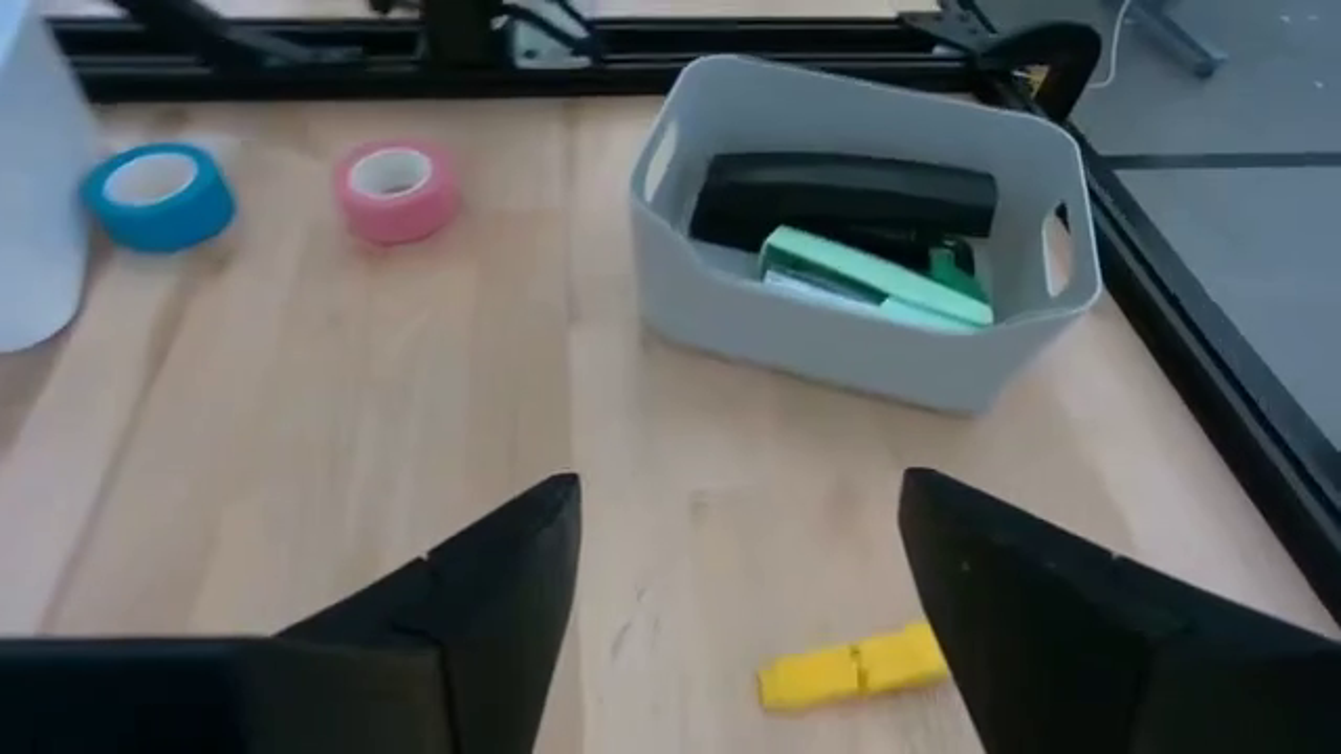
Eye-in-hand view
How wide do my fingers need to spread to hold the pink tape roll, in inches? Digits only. 2.4
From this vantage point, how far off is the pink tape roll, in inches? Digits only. 14.6
